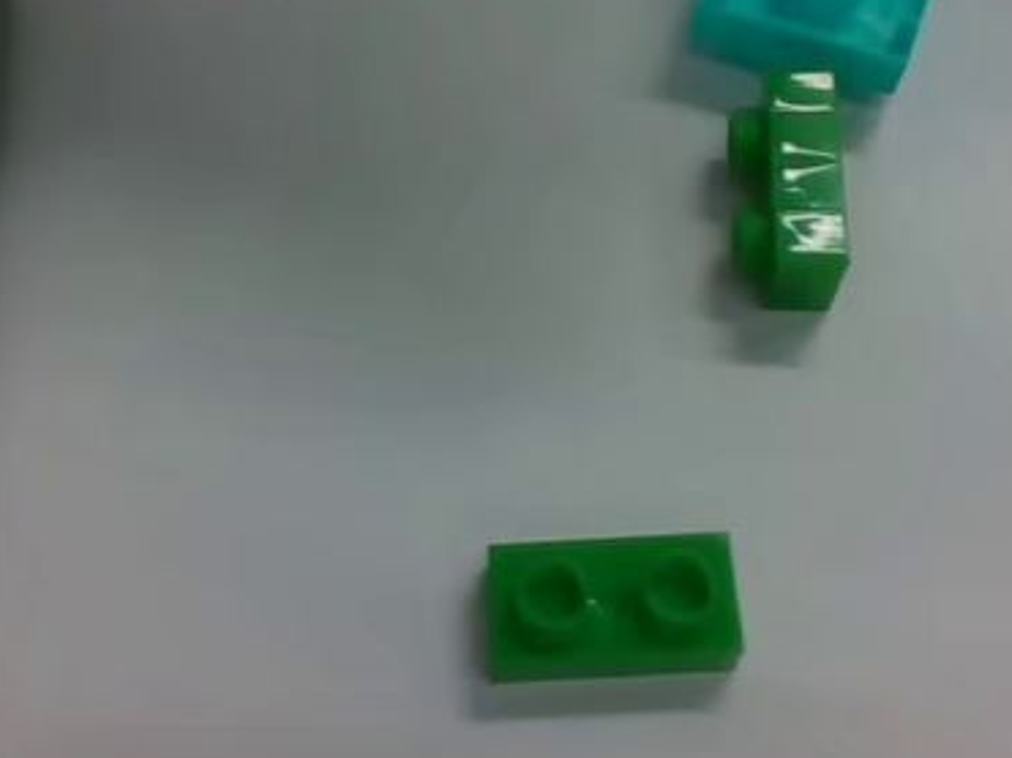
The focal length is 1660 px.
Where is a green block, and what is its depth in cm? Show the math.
Pixel: (634, 606)
Endpoints: (487, 613), (735, 601)
Apparent size = √((735 − 487)² + (613 − 601)²) = 248 px
Real size ≈ 3.1 cm
Distance = focal length × real size ÷ apparent size = 1660 × 3.1 ÷ 248 = 20.8 cm
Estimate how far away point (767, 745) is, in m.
0.209
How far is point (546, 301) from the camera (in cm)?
23.6
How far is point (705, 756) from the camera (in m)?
0.208
